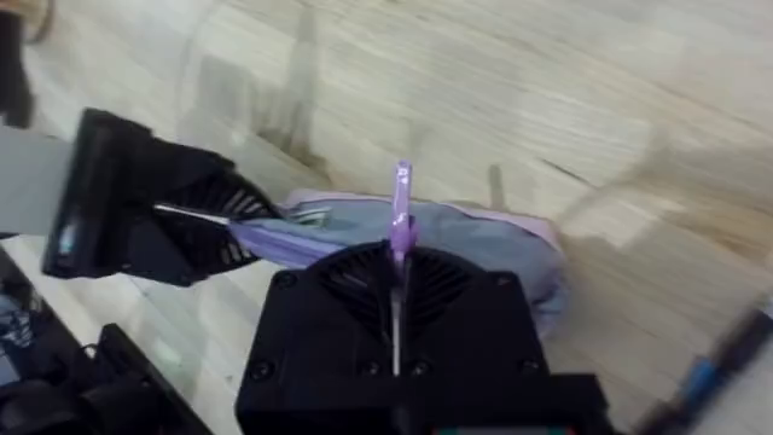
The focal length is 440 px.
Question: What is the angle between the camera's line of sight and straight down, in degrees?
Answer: 30

